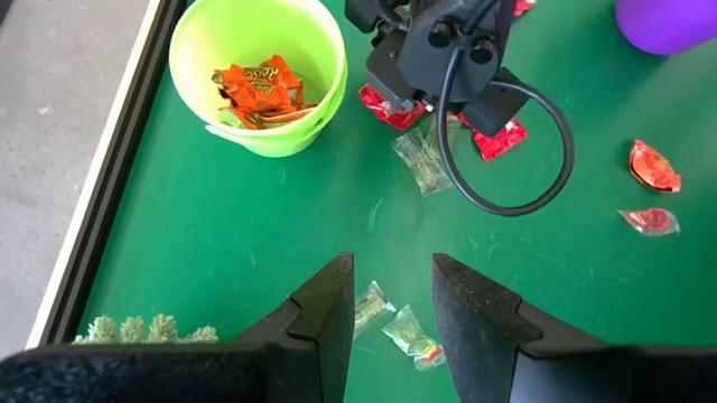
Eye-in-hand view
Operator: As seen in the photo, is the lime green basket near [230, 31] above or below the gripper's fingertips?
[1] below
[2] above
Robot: 2
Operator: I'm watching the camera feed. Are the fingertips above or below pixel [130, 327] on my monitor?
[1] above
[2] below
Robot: 1
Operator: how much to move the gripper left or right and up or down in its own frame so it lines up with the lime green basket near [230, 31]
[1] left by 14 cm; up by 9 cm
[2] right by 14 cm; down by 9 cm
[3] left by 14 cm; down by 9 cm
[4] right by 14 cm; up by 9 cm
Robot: 1
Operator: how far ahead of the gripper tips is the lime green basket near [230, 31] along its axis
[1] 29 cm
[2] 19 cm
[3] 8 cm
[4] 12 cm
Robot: 1
